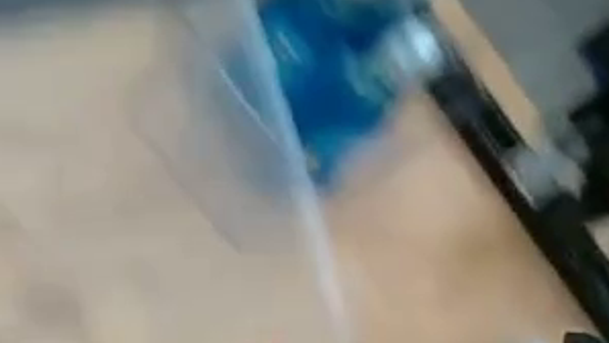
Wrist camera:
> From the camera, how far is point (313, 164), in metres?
0.487 meters
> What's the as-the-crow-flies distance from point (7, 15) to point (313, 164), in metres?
0.225 meters
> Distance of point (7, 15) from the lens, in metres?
0.464 meters
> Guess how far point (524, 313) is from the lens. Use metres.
0.609 meters
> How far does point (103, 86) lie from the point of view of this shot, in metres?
0.480 meters
